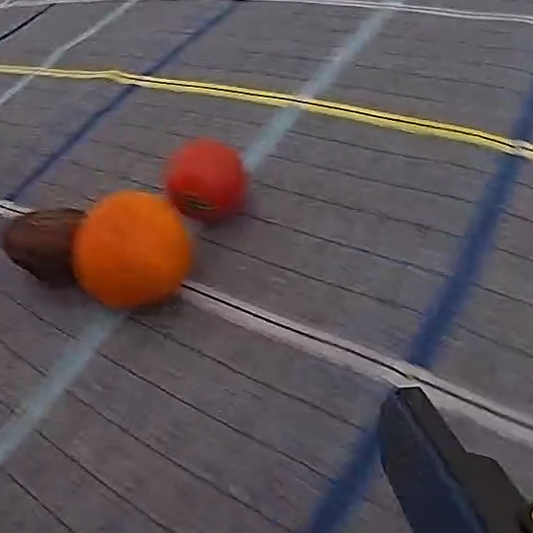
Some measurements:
The red tomato near (207, 179): which way does the dark wrinkled fruit near (36, 241) have to move to get there, right or left? Right
Is a gripper opening of 0.7 inches wide enough to fit around the red tomato near (207, 179)? Nope
